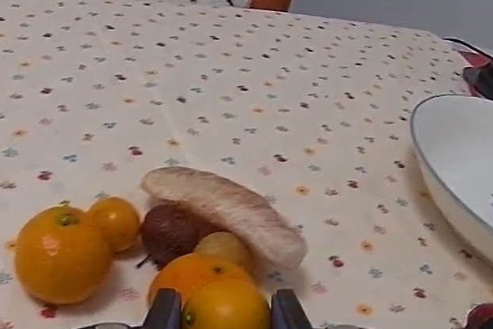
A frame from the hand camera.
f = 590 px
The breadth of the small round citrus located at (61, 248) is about 0.036 m.
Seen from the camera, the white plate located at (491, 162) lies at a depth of 0.398 m.
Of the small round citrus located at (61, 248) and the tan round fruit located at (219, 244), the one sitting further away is the tan round fruit.
